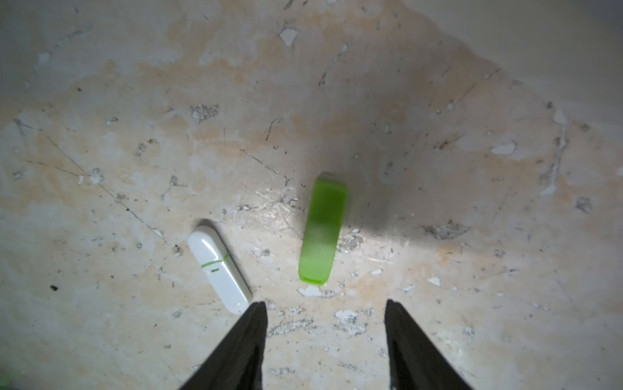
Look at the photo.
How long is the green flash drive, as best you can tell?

I'd guess 5.6 centimeters.

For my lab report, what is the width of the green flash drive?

1.8 centimeters or so.

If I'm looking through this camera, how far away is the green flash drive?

Roughly 11.2 centimeters from the viewpoint.

